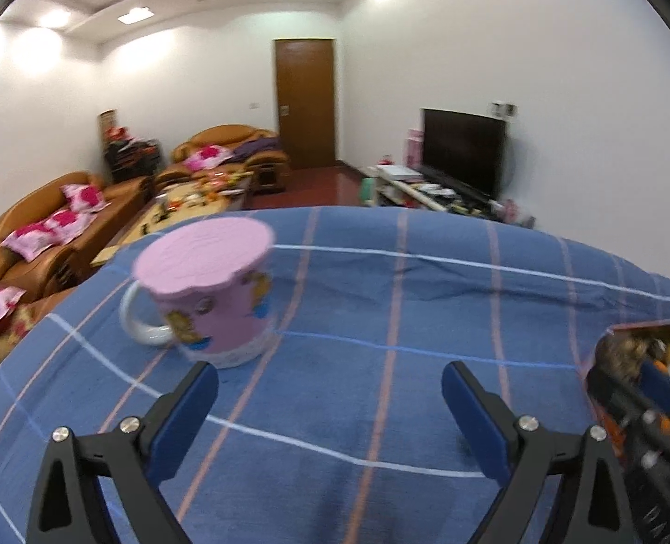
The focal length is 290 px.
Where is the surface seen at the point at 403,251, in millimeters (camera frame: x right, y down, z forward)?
(62, -19, 251)

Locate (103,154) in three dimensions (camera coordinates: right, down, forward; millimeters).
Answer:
(-3115, -1657, 2653)

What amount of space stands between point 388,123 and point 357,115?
0.893 m

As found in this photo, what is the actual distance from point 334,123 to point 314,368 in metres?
4.304

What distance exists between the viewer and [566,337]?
0.635 feet

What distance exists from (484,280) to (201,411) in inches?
9.24

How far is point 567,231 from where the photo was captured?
100.3 centimetres

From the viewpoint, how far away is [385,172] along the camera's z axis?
1.971 metres

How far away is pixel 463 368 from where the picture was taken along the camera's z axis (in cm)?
9.6

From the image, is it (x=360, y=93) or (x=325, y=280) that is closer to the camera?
(x=325, y=280)

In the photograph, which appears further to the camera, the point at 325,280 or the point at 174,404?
the point at 325,280

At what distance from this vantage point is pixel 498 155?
3.951ft

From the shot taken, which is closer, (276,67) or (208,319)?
(208,319)

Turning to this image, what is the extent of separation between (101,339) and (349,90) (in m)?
4.022

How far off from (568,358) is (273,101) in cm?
420.3

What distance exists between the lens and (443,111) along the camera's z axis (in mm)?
1507

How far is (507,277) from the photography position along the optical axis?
22.4 cm

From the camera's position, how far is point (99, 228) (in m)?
1.603

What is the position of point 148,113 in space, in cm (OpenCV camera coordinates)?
(-258.1, -225.9, 288.2)

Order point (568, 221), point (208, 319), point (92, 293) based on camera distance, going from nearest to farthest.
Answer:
point (208, 319) < point (92, 293) < point (568, 221)

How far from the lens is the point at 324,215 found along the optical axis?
0.930ft

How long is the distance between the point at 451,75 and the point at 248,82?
2.876m

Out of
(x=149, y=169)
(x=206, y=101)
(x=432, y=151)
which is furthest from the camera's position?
(x=206, y=101)
